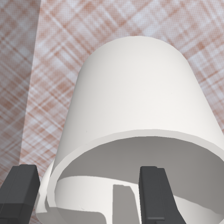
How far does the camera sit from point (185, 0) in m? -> 0.140
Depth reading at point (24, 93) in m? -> 0.177
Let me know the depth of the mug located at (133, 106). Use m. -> 0.094
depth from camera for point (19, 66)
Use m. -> 0.166
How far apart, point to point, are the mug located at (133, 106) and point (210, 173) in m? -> 0.063
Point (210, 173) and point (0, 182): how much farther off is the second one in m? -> 0.104
